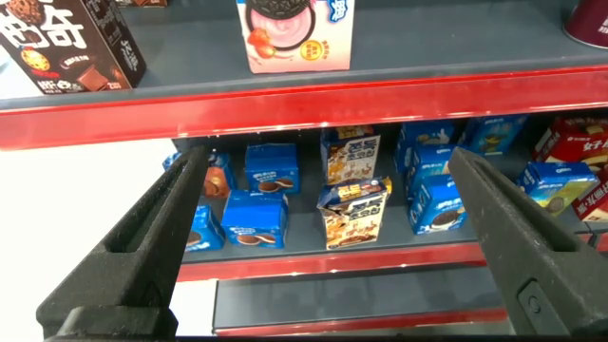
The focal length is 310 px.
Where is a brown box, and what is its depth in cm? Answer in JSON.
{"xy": [66, 38], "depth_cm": 24.4}
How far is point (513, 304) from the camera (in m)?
0.09
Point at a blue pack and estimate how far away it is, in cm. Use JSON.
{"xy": [254, 221], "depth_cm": 55.2}
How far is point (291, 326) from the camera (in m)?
0.91
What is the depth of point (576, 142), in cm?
62.2
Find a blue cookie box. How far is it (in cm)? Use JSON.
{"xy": [438, 199], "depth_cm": 52.6}
